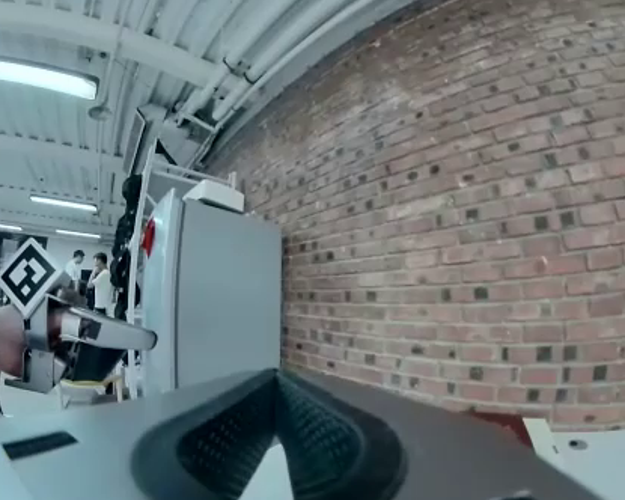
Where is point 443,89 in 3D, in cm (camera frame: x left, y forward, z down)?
(-51.0, 71.9, -60.4)

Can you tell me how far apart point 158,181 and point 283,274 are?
0.987 metres

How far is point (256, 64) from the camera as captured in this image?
46.14 inches

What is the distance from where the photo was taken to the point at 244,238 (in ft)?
3.108

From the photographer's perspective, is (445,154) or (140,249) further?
(140,249)

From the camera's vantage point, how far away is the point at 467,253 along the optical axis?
0.642 m

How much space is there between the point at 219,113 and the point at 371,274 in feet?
5.273

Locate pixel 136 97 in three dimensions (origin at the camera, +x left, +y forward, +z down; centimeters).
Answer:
(162.5, 155.6, -149.6)

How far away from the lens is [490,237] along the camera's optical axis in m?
0.603

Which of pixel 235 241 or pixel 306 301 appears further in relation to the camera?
pixel 306 301

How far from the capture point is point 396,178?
82.7 cm

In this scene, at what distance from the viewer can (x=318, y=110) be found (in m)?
1.155

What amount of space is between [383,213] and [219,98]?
1668 mm

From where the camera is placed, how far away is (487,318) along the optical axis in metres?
0.577

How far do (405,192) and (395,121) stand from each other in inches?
12.42

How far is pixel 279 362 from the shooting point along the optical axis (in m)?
1.005

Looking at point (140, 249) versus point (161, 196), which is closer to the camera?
point (140, 249)

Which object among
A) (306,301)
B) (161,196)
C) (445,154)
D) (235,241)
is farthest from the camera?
(161,196)

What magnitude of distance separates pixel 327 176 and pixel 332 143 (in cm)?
17.3

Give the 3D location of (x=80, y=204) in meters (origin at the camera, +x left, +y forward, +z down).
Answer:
(4.007, 2.765, -0.860)

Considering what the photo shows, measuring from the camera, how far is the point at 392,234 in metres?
0.816

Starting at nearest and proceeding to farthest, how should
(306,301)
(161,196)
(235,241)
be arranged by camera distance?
(235,241)
(306,301)
(161,196)

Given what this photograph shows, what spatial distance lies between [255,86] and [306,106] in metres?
0.418
